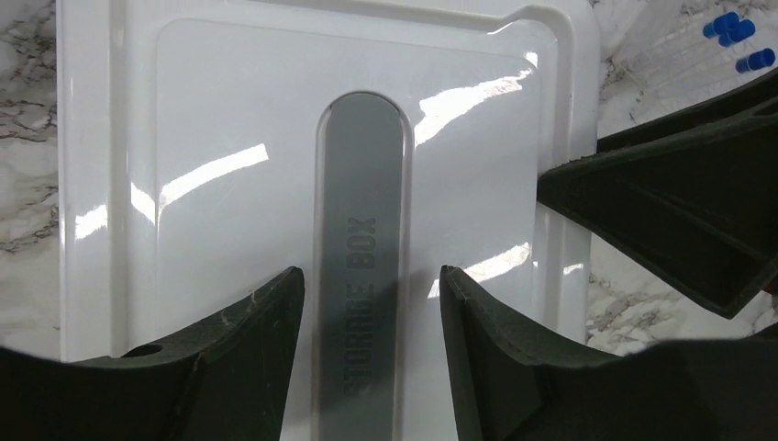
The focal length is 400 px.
sideways offset of the blue-capped tubes located at column 739, row 31 from fingertips (cm) = 25 right
gripper advance to level with the blue-capped tubes located at column 739, row 31 (cm) = 19
